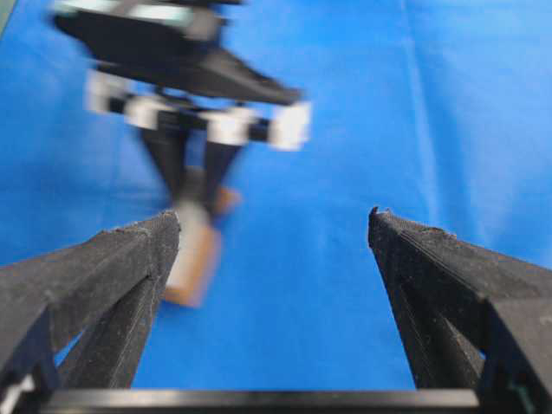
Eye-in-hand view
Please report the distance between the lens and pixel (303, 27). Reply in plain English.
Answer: The camera depth at pixel (303, 27) is 21.6 in.
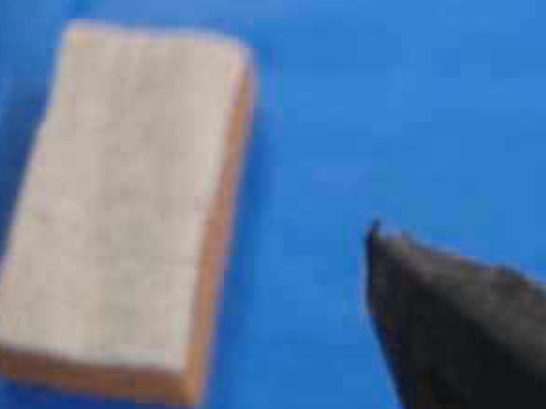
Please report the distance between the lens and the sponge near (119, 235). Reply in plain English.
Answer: The camera depth at the sponge near (119, 235) is 12.1 in.
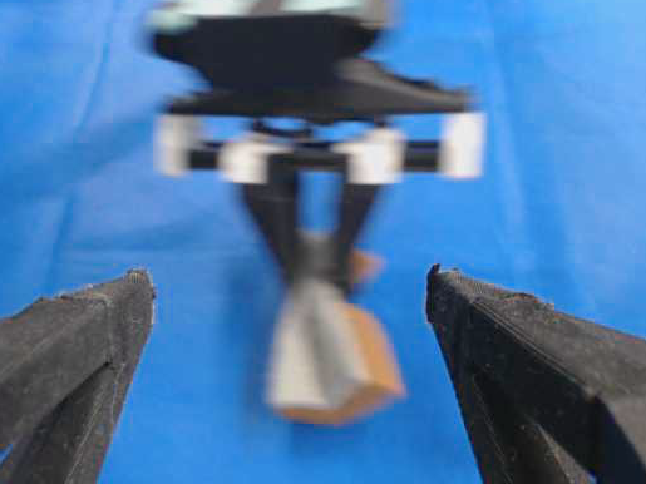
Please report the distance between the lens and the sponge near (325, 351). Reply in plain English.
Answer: The camera depth at the sponge near (325, 351) is 13.5 in.
